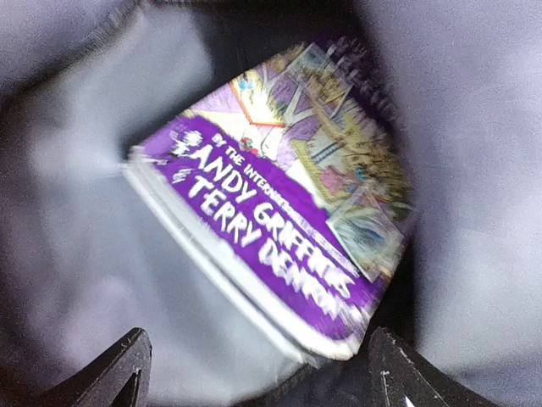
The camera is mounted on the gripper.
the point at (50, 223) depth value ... 12.0 centimeters.
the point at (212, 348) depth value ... 15.4 centimeters.
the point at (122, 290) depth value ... 13.5 centimeters.
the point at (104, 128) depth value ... 14.3 centimeters.
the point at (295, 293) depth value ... 12.3 centimeters.
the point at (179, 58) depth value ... 17.5 centimeters.
